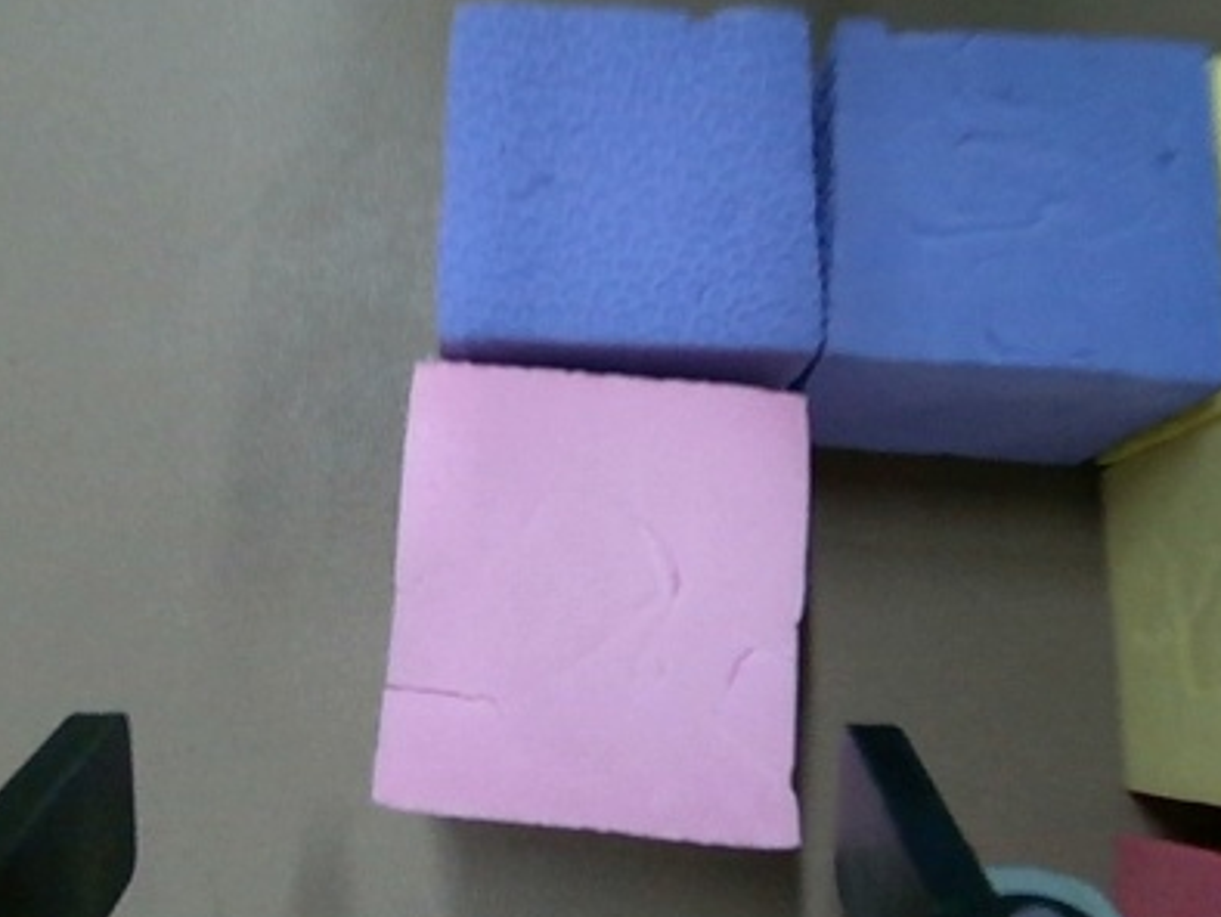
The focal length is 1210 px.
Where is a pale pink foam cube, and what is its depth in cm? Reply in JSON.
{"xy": [593, 608], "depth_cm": 17.0}
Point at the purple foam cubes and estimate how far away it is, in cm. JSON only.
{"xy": [633, 190], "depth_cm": 18.8}
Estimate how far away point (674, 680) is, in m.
0.167
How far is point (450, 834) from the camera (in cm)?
21.6
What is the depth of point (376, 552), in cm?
23.2
